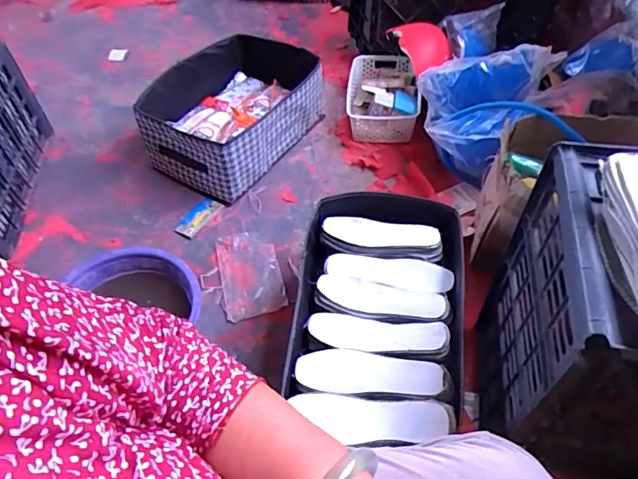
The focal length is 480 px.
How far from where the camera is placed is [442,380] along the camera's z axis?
721 mm

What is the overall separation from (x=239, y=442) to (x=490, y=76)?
3.072 feet

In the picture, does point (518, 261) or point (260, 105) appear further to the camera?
point (260, 105)

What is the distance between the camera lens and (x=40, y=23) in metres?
2.09

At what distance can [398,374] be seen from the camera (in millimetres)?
730

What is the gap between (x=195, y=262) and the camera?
3.596ft

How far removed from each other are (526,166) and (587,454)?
20.44 inches

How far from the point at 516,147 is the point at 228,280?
0.66m

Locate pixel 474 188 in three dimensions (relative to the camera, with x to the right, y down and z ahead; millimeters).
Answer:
(382, -126, 1193)

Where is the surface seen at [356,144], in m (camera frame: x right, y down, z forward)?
(0.101, -0.259, 1.322)

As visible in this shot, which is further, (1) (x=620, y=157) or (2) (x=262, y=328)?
(2) (x=262, y=328)

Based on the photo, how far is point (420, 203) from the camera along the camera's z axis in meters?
0.93

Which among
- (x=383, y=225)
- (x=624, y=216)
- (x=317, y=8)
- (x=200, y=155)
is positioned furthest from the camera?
(x=317, y=8)

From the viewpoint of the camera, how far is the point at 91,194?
1301 millimetres

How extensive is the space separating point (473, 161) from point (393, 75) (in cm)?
43.9

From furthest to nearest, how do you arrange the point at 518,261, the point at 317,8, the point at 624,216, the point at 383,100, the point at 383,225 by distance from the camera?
the point at 317,8
the point at 383,100
the point at 383,225
the point at 518,261
the point at 624,216

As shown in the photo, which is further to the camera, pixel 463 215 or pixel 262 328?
pixel 463 215

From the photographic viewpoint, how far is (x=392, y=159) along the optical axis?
1.27 m

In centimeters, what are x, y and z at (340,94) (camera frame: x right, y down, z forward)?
(6.2, -42.8, 143.3)

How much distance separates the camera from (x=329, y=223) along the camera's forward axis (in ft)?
3.20

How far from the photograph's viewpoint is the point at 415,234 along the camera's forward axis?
0.94 m

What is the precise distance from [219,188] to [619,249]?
906 mm

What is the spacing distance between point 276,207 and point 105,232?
16.91 inches
